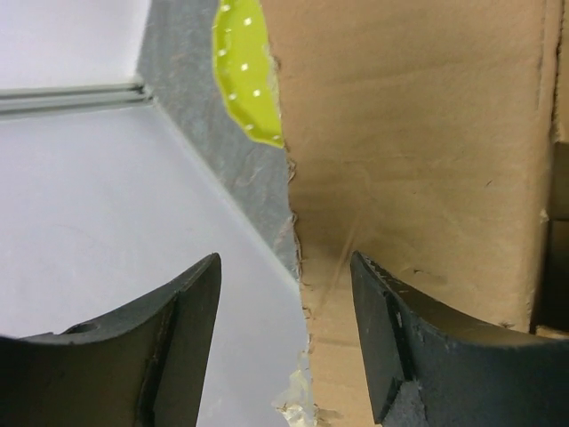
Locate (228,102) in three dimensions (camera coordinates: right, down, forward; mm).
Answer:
(-78, -141, 438)

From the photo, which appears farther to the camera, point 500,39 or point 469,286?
point 469,286

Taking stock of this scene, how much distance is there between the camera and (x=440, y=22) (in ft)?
0.365

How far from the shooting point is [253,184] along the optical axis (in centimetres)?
49.1

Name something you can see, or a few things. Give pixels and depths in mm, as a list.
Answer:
- green plate (244, 81): 427 mm

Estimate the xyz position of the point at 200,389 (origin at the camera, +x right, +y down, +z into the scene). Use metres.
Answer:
(-0.030, 0.058, 0.115)

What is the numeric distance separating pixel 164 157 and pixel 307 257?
521 millimetres

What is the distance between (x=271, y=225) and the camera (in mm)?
494

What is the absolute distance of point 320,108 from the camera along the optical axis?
137mm

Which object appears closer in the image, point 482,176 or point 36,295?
point 482,176

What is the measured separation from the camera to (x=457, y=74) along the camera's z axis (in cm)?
11.4

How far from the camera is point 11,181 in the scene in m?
0.457

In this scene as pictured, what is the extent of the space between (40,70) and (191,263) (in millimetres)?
365

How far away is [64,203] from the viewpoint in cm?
47.6

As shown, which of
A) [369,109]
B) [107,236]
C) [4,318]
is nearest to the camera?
[369,109]

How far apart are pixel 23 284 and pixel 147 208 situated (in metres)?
0.187

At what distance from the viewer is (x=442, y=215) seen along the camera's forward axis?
5.11 inches

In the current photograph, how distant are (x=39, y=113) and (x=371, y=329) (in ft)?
2.032
